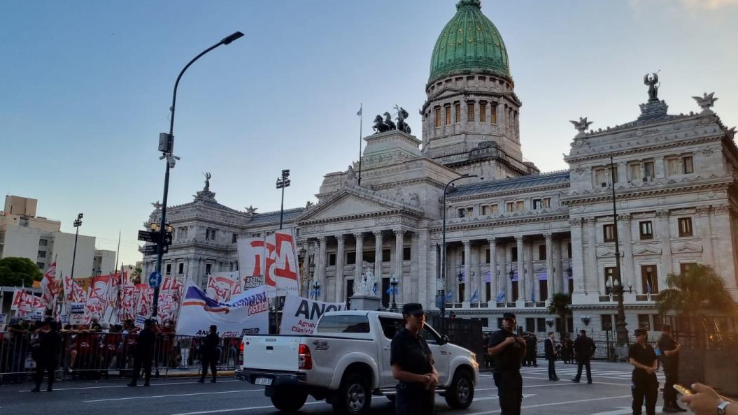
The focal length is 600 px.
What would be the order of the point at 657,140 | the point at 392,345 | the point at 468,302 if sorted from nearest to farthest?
the point at 392,345, the point at 657,140, the point at 468,302

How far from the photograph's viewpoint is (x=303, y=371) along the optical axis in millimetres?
11308

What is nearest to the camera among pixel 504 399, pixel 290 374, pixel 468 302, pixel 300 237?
pixel 504 399

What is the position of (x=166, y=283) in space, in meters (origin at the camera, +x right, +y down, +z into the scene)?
(-11.64, 4.36, 34.05)

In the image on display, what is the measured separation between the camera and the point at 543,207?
59.1 meters

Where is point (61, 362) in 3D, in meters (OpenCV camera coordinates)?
(-10.02, 5.05, 19.27)

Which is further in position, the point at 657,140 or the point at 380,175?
the point at 380,175

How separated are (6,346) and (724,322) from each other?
3079 cm

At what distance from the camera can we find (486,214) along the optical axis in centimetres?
6228

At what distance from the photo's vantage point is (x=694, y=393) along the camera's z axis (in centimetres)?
401

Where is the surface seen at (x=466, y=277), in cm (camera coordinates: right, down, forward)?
(985, 708, 6052)

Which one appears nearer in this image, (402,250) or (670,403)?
(670,403)

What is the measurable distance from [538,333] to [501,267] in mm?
8535

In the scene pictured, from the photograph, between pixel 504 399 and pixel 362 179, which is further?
pixel 362 179

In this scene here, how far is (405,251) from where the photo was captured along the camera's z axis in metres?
64.4

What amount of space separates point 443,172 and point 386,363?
185 feet

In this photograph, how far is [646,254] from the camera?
1910 inches

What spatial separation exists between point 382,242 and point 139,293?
34.3 meters

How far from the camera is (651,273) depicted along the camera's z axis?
158 ft

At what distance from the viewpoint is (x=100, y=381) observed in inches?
741

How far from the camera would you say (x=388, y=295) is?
203 feet

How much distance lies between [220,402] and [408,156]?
57.1 m

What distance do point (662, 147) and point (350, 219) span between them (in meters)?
30.9
